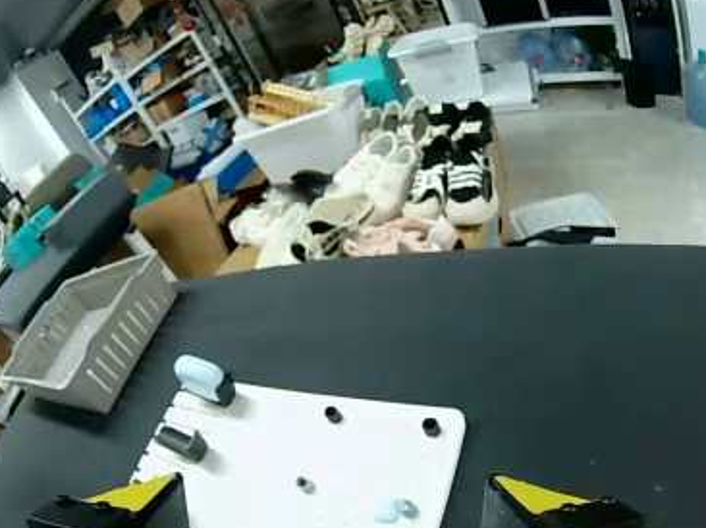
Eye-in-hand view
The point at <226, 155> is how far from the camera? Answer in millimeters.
2402
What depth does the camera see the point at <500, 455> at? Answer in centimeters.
23.9
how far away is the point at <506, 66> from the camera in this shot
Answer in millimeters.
1531
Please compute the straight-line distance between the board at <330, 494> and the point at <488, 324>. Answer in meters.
0.189
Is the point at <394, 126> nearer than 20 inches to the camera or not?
no
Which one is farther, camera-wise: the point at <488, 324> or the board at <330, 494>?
point at <488, 324>
